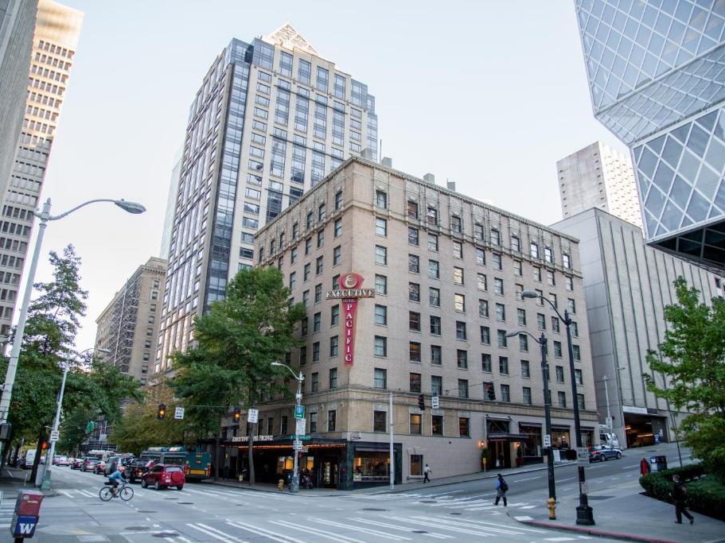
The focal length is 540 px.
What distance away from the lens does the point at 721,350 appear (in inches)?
742

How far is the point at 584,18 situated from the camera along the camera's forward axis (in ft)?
161

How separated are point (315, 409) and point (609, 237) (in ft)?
171

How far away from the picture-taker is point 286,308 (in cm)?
5449

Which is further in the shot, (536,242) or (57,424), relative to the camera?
(536,242)

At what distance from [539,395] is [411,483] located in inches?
800

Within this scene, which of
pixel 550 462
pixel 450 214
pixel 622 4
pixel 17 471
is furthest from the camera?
pixel 17 471

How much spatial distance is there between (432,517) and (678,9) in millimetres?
39243

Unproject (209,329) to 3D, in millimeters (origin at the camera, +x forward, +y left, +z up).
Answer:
(46912, 13523, -5131)

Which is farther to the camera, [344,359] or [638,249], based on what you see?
[638,249]

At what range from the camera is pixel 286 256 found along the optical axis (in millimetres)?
60555

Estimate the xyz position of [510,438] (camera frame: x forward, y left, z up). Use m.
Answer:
(51.44, -14.04, -15.89)

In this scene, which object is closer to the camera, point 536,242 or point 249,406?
point 249,406

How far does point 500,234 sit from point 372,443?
28943 millimetres

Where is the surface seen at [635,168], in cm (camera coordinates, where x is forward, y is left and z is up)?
(4078, -2038, 768)

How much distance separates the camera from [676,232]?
36640 millimetres

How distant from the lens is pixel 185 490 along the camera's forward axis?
122 feet

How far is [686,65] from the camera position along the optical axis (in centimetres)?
3874

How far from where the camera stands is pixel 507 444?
53.4 metres

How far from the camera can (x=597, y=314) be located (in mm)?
74254

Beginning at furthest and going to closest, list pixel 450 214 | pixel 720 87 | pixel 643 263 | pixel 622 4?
1. pixel 643 263
2. pixel 450 214
3. pixel 622 4
4. pixel 720 87

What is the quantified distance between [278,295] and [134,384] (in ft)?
50.0

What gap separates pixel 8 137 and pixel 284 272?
28807 millimetres
